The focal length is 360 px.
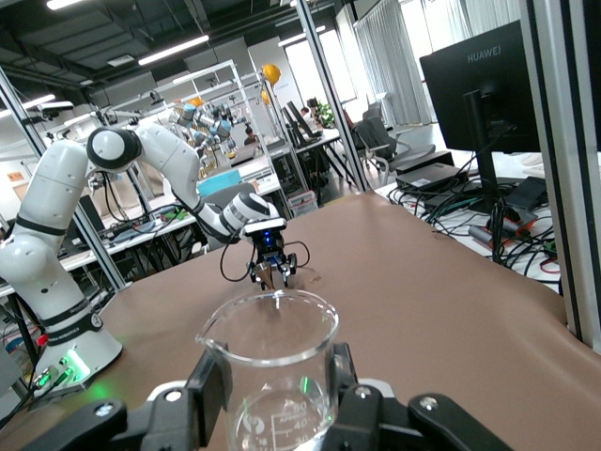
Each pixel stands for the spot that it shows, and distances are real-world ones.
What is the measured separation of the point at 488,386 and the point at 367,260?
1.678 feet

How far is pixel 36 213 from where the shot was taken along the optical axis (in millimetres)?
821

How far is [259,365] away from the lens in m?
0.129

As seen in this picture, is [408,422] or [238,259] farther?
[238,259]

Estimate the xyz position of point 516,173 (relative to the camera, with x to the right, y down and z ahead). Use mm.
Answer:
(699, -175, 1179)

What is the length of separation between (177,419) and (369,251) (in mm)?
963

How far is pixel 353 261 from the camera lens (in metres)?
1.015

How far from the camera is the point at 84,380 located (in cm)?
89.4

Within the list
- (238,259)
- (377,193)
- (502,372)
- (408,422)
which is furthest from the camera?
(377,193)

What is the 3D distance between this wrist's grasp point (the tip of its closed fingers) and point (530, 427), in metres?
0.430

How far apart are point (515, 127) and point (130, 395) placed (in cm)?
112.7

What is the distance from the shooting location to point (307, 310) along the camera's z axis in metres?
0.164

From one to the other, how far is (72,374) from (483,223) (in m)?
1.115

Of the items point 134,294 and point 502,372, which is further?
point 134,294

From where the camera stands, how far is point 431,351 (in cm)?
60.2

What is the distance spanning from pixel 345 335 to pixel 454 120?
2.569 feet

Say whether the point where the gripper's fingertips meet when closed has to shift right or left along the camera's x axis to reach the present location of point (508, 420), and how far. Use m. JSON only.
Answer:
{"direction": "right", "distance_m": 0.267}

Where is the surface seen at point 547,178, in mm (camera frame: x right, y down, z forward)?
(303, -61, 446)

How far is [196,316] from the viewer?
3.460ft

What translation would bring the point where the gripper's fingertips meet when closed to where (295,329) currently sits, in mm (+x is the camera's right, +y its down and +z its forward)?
(7, -13, 3)

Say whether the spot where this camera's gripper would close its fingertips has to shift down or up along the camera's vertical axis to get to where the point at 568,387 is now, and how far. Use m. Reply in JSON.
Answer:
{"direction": "down", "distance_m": 0.145}

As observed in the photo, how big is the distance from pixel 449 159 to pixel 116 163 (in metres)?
1.245

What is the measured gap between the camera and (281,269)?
3.073 feet

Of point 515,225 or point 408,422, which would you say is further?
point 515,225

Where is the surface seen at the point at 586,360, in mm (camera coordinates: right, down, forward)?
(377, 177, 479)

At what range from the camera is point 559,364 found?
492mm

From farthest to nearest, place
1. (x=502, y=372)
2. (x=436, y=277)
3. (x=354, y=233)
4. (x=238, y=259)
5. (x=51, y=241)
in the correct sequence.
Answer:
(x=238, y=259)
(x=354, y=233)
(x=51, y=241)
(x=436, y=277)
(x=502, y=372)
